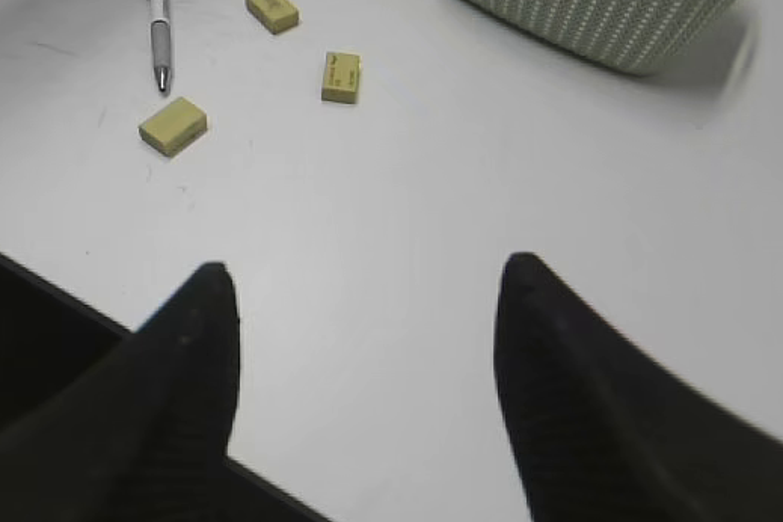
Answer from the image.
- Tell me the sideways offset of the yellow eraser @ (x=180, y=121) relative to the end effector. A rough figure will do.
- Measured sideways from the fingers, the position of the yellow eraser @ (x=180, y=121) is 10 centimeters left.
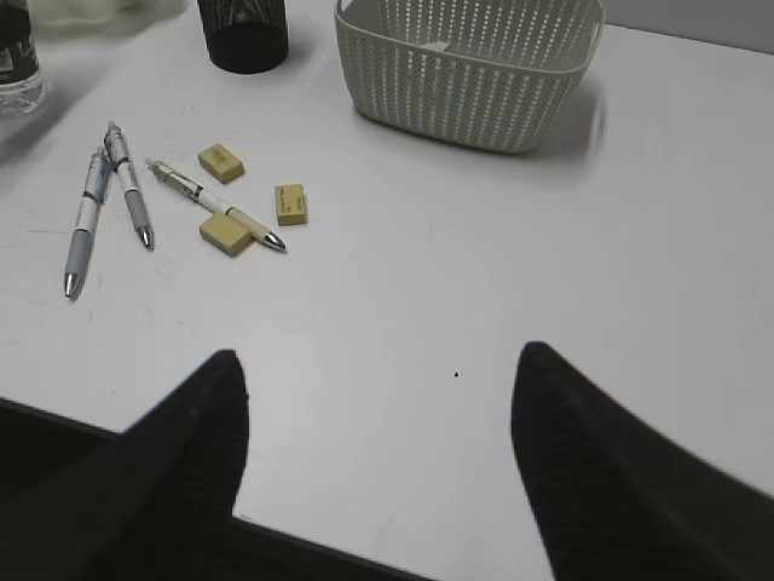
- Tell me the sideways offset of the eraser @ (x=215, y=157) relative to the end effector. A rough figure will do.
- Measured sideways from the fingers, the position of the eraser @ (x=215, y=157) is 13 centimeters left.
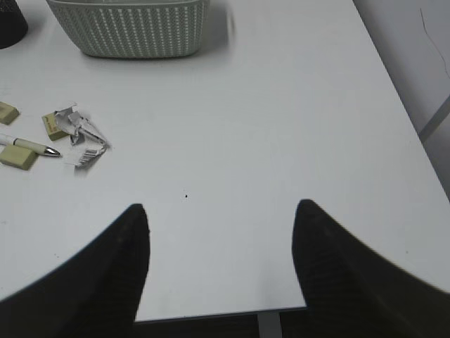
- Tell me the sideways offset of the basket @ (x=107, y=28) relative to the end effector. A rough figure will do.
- Measured sideways from the fingers, the position of the basket @ (x=107, y=28) is 14 centimeters left.
